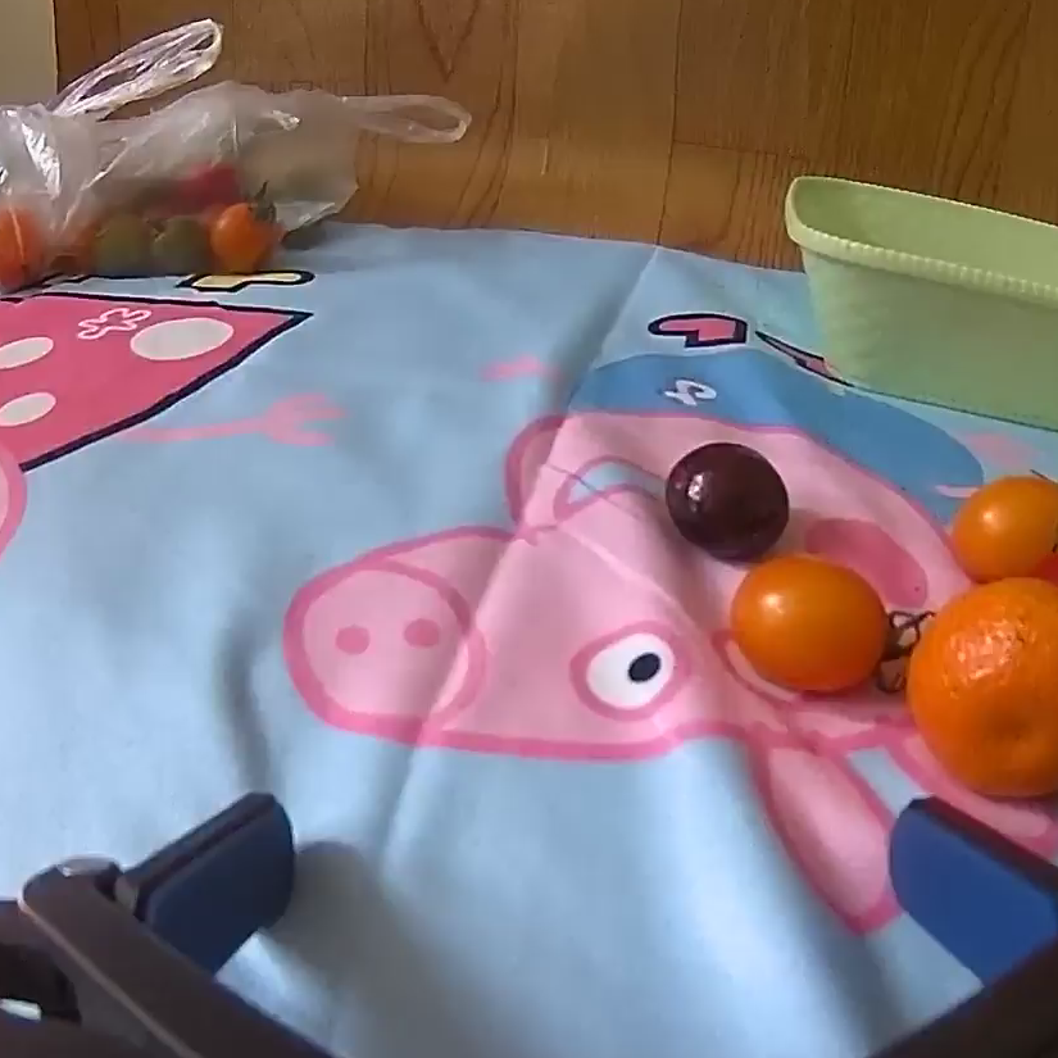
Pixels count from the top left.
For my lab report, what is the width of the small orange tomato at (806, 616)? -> Approx. 3.1 centimeters.
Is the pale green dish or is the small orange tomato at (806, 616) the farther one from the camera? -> The pale green dish.
